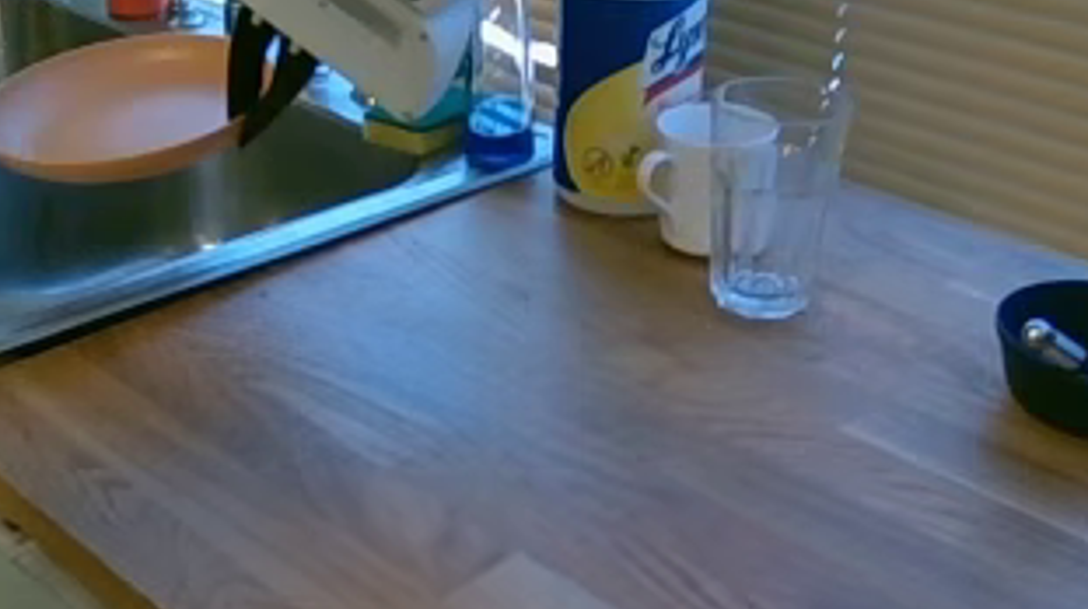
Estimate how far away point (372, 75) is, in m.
0.772
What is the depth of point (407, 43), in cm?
75.0
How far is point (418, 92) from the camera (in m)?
0.762
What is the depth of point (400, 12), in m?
0.730
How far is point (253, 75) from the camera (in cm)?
81.7
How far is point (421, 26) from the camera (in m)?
0.731
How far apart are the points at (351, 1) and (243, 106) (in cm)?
11.8
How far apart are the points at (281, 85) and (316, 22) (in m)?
0.058
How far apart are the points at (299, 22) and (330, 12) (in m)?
0.023
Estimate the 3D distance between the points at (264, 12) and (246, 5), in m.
0.017
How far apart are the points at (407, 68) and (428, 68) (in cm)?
1.7
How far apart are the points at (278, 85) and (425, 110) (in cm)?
10.3
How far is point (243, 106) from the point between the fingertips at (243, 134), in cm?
3.0
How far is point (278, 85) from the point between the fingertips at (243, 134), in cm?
6.0
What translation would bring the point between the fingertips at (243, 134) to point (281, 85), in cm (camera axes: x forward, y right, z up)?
-5.0, 3.3, 1.9
